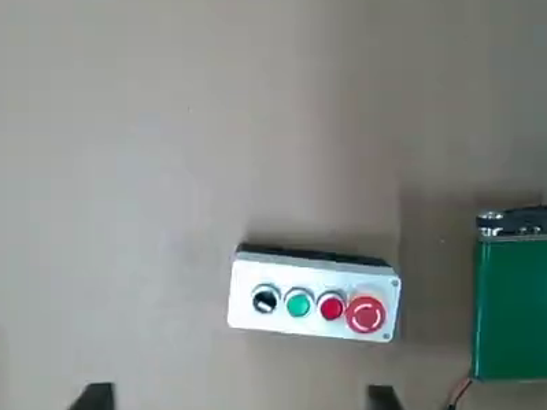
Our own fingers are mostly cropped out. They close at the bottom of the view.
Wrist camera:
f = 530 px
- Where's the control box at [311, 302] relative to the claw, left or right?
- right
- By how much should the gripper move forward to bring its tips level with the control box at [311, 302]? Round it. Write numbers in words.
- thirty-seven centimetres
